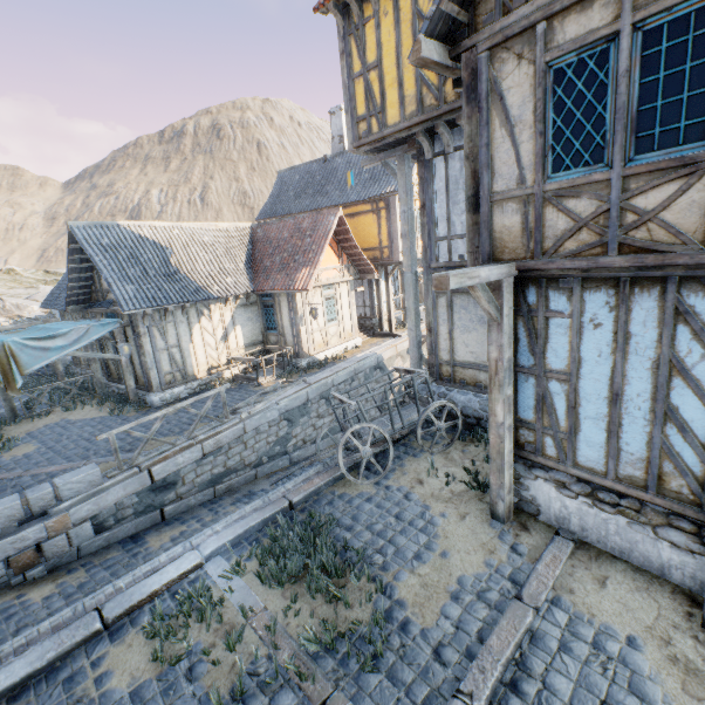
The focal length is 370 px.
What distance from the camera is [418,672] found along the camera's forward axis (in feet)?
13.5

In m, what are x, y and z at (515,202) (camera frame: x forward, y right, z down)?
(5.05, 2.23, -2.05)

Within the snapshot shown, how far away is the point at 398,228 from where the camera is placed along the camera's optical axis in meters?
17.7

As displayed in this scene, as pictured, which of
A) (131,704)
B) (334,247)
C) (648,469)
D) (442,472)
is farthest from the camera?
(334,247)

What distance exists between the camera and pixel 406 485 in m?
7.35

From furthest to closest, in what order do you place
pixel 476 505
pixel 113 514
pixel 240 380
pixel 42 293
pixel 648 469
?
pixel 42 293, pixel 240 380, pixel 113 514, pixel 476 505, pixel 648 469

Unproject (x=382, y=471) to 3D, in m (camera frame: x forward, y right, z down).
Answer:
(7.63, 0.60, 2.40)

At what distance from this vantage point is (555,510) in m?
5.86

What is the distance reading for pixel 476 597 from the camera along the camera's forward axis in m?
4.91

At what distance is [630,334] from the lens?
4.57m

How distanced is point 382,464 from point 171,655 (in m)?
4.76

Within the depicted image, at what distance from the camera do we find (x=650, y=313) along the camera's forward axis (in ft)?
14.3

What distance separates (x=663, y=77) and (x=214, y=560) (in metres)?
8.30

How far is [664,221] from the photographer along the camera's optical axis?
3.91 m

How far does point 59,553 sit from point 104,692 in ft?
14.9

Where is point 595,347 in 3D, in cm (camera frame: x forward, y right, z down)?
(491, 319, -7)

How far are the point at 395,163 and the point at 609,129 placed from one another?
1521 cm

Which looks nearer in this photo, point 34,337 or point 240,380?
point 34,337

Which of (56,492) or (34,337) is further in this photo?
(34,337)

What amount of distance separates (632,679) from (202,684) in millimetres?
4534

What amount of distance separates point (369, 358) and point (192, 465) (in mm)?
8443

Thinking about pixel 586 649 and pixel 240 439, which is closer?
pixel 586 649

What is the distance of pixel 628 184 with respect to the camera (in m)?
4.07
